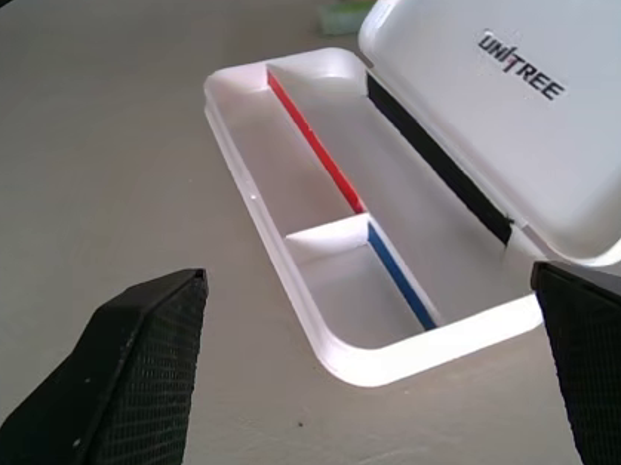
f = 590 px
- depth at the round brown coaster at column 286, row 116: not in the image
- viewer distance to the spot at column 230, row 190: 11 inches
- depth of the spot at column 528, row 45: 9 inches
- pixel of the pencil case: column 571, row 108
